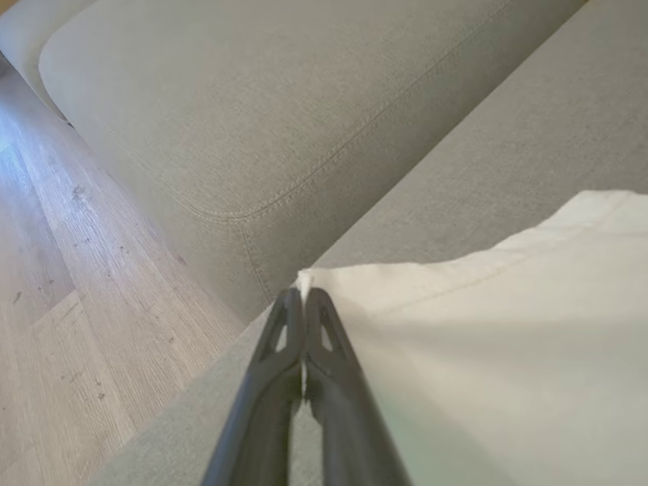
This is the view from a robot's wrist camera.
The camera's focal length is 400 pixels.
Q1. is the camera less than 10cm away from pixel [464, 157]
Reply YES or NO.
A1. NO

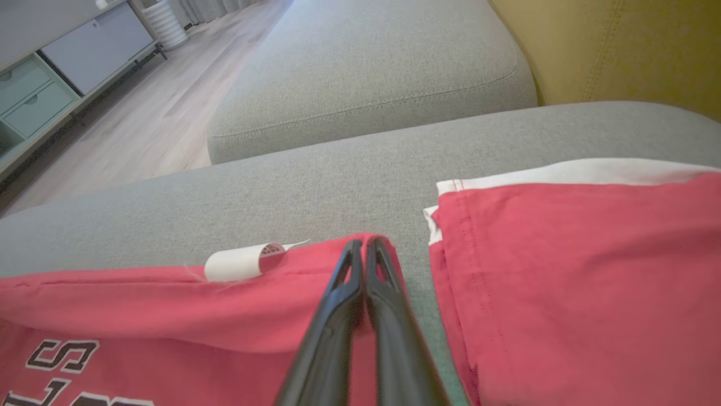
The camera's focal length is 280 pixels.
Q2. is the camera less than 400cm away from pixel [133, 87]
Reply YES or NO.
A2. YES

